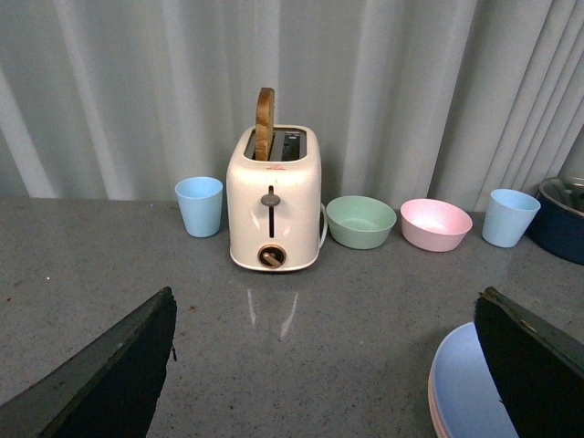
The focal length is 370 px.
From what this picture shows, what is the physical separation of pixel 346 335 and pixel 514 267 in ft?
1.075

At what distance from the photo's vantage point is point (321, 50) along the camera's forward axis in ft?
1.994

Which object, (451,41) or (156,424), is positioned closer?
(156,424)

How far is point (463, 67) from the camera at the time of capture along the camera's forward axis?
603 mm

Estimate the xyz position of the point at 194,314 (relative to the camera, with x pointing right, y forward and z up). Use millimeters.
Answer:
(-126, 475, -118)

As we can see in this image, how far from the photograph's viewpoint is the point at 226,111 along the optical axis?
2.190 feet

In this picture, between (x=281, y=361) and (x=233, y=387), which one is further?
(x=281, y=361)

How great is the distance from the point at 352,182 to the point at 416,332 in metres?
0.335

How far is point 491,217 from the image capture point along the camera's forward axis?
627mm

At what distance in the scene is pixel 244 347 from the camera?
43.2 cm

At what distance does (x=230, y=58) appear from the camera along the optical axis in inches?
24.34

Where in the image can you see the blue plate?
(469, 389)

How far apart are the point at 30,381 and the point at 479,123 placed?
73.5 centimetres

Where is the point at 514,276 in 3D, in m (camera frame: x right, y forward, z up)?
(0.349, 0.566, -0.081)

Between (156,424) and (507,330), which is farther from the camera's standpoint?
(156,424)

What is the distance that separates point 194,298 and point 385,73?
0.473 m

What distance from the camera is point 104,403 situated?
6.7 centimetres

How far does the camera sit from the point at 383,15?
1.815ft
